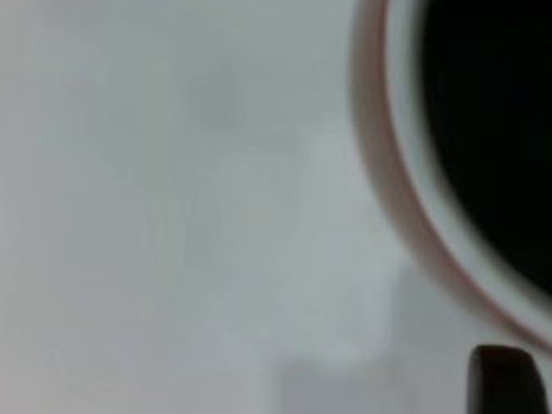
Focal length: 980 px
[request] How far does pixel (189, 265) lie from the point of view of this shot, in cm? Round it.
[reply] 24 centimeters
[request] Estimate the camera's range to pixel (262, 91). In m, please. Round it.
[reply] 0.23 meters
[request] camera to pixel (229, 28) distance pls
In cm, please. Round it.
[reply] 23 centimeters
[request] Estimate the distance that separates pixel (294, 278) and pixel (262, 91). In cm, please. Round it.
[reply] 4 centimeters
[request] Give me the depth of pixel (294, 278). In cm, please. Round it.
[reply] 23 centimeters
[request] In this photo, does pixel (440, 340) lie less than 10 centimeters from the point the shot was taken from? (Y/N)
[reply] N
